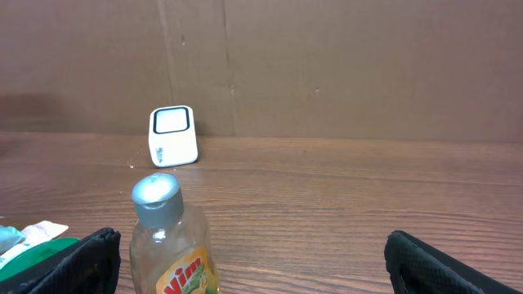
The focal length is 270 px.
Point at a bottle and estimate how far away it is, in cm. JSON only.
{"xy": [173, 268], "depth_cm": 18.2}
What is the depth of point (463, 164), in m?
0.488
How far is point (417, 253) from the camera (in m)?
0.077
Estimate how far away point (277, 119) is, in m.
0.621
